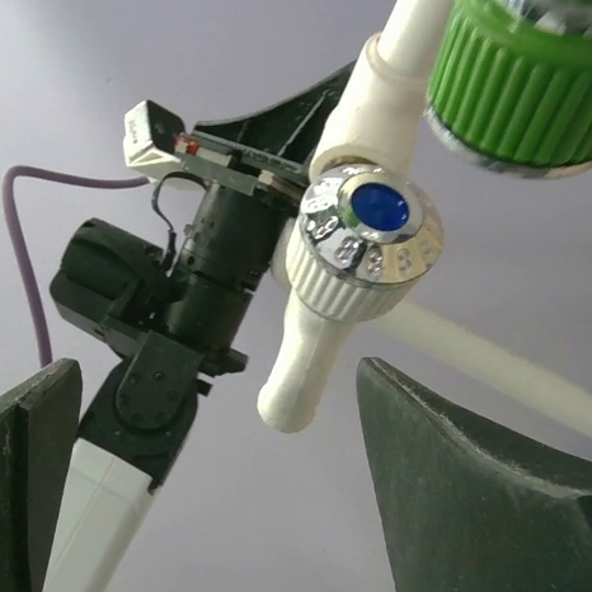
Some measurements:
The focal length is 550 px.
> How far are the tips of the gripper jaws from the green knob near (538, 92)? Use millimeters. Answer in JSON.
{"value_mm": 95}
